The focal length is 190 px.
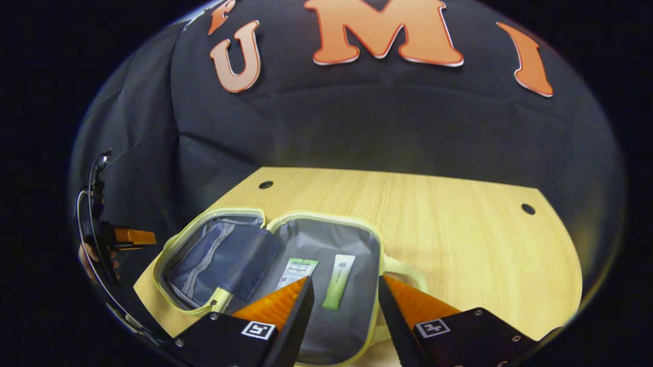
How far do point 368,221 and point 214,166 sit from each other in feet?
2.345

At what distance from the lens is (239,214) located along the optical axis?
38.4 cm

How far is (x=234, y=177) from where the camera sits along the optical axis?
0.769m

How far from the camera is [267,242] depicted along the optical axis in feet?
0.992

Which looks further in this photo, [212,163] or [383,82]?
[212,163]

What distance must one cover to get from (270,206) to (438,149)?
1.626ft

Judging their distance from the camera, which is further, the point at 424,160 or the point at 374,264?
the point at 424,160

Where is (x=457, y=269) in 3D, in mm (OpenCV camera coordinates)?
(234, 172, 244)

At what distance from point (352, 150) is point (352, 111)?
0.139 metres

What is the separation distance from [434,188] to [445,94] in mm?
295

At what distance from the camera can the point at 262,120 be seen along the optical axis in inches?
22.43

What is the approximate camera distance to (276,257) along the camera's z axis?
0.312m

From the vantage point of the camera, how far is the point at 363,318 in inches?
7.77

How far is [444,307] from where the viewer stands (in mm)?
71

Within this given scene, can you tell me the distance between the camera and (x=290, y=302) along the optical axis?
3.87 inches

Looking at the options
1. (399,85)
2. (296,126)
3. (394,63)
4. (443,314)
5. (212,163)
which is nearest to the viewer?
(443,314)

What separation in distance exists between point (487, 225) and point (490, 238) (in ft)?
0.152

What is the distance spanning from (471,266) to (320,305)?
28.3 centimetres

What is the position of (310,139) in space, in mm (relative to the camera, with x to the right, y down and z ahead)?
(-50, -154, 569)

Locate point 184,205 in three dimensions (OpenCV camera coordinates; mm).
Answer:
(-720, 100, 740)

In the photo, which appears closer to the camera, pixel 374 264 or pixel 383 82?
pixel 374 264

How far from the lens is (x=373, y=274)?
0.851 feet

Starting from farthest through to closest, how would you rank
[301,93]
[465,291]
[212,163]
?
[212,163]
[301,93]
[465,291]
